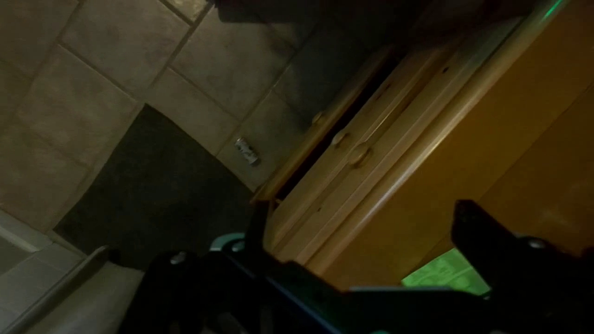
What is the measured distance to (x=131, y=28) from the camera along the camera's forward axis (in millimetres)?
1114

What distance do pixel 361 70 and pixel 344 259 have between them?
72.4cm

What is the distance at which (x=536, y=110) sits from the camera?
0.350 metres

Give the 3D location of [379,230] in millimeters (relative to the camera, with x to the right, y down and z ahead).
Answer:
(88, 68, 378)

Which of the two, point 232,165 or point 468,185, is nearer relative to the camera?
point 468,185

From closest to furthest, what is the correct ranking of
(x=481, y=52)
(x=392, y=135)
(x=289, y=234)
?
(x=481, y=52) → (x=392, y=135) → (x=289, y=234)

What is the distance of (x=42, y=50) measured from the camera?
1120 mm

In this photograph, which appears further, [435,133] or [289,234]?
[289,234]

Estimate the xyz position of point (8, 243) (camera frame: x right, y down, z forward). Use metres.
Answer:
(-1.024, 0.262, 1.199)

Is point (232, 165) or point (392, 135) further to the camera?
point (232, 165)

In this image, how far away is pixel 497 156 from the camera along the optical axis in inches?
14.21

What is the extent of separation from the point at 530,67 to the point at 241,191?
1054 millimetres

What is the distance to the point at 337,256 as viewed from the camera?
1.258ft

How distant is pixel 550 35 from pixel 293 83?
3.014 ft

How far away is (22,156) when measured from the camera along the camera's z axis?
3.986ft

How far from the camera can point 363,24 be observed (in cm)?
115.2

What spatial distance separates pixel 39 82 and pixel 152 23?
1.434ft

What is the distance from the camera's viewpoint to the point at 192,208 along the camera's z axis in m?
1.279

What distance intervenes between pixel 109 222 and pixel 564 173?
4.501 feet

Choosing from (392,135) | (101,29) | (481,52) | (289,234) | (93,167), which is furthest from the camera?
(93,167)

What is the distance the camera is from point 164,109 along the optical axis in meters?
1.190

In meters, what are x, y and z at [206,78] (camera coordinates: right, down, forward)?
(-0.320, -0.312, 1.169)

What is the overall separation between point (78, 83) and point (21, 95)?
0.201 m
